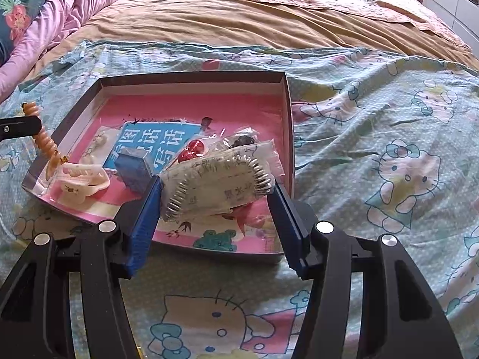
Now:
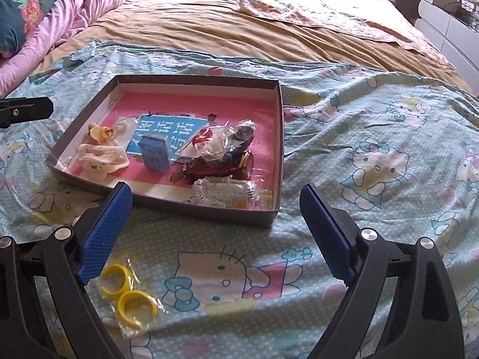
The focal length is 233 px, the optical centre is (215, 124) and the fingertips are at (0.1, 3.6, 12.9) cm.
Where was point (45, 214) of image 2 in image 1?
[27, 242]
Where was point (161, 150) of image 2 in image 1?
[139, 170]
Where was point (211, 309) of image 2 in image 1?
out of view
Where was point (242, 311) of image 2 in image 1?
out of view
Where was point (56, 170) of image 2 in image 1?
[32, 194]
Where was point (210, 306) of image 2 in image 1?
[203, 358]
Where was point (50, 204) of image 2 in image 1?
[30, 231]
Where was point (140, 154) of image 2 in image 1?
[119, 174]
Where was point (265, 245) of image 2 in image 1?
[270, 288]
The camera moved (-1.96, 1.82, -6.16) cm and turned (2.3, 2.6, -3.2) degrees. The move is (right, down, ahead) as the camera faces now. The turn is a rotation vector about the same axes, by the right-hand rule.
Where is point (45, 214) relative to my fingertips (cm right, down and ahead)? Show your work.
In image 1: (27, 242)
Lens distortion: too large to triangulate
Depth ≈ 23.0 cm
Right of the camera ≈ -22.6 cm
Down from the camera ≈ 12.0 cm
Offset = (right, down, depth) - fingertips = (-22.6, 12.0, 23.0) - (0.1, 3.6, 12.9) = (-22.7, 8.4, 10.1) cm
Between the fingers? no
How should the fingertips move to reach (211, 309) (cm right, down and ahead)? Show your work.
In image 1: out of view, so can't triangulate
Depth ≈ 15.7 cm
Right of the camera ≈ -0.4 cm
Down from the camera ≈ 16.4 cm
Offset = (right, down, depth) - fingertips = (-0.4, 16.4, 15.7) - (0.1, 3.6, 12.9) = (-0.5, 12.8, 2.8) cm
Between the fingers? no
